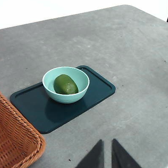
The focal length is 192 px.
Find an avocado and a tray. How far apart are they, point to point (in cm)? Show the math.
Avocado: at (65, 84), depth ≈ 51.5 cm
Tray: at (37, 111), depth ≈ 49.5 cm
Offset across the image ≈ 9.7 cm
Depth offset = 51.5 - 49.5 = 2.0 cm
Straight-line distance = sqrt(offset across the image^2 + depth offset^2) = sqrt(9.7^2 + 2.0^2) = 9.9 cm
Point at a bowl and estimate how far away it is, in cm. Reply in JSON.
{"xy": [49, 76], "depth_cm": 53.2}
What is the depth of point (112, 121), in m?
0.510
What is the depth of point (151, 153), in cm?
45.5
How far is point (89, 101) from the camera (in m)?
0.548
